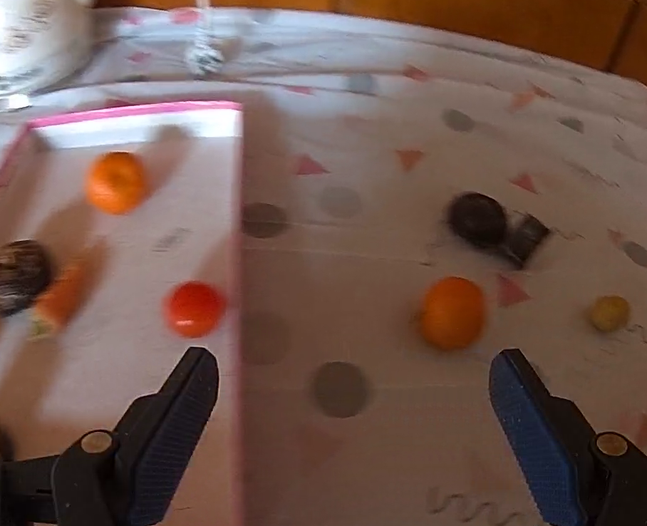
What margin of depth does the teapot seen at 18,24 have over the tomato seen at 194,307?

3.4in

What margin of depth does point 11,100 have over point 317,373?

5.0in

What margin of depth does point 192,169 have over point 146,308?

2.7in

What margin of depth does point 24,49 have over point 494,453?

4.7in

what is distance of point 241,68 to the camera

15.6in

